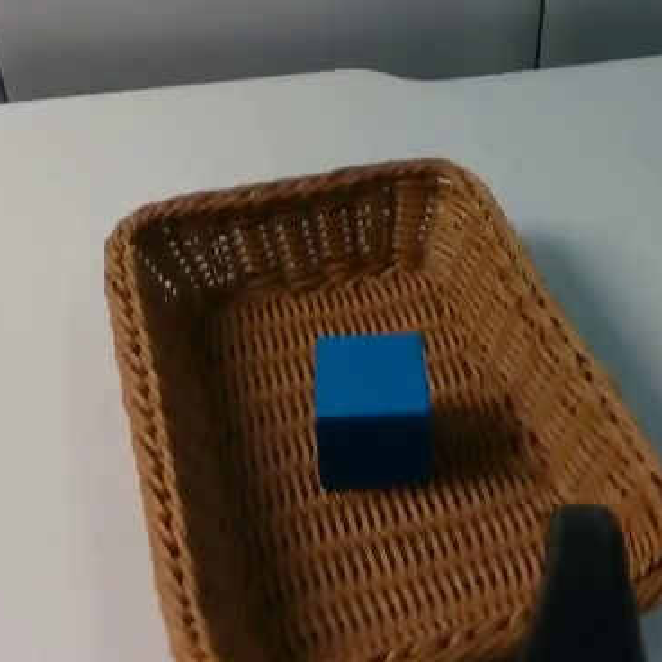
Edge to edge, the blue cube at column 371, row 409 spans 1.9 in.
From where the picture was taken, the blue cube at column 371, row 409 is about 18.6 in away.
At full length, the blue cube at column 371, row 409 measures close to 2.7 in.
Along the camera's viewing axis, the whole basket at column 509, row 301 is 21.3 in out.
